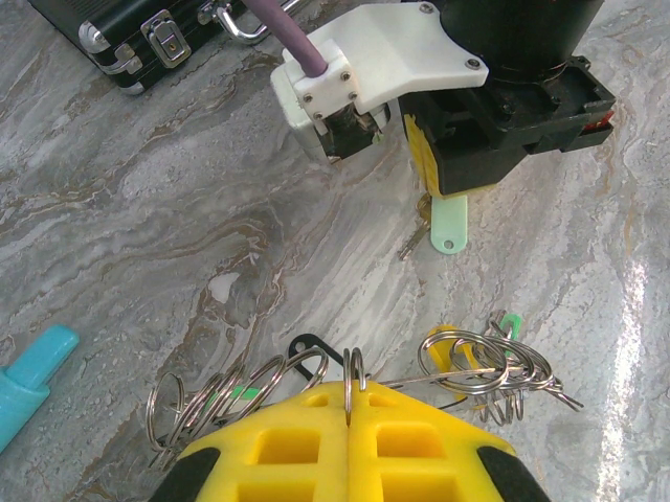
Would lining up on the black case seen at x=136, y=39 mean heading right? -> nope
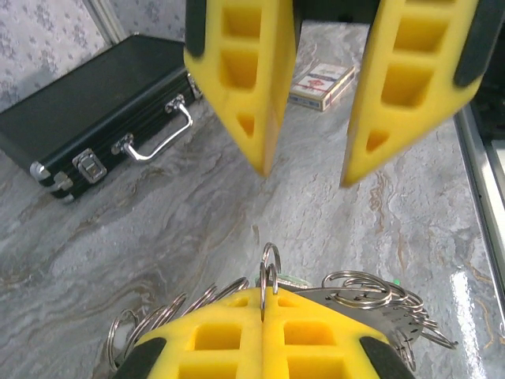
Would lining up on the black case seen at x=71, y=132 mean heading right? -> nope
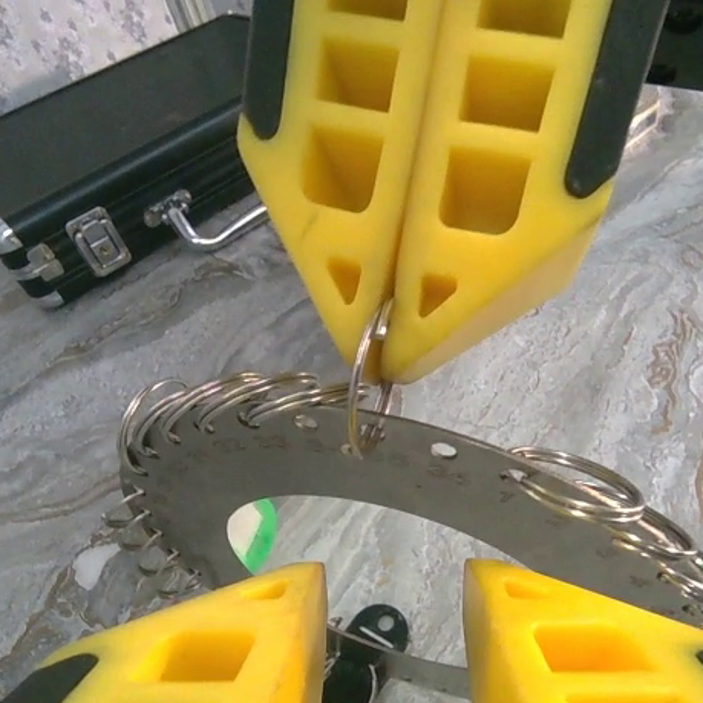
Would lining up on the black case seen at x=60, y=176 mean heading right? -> nope
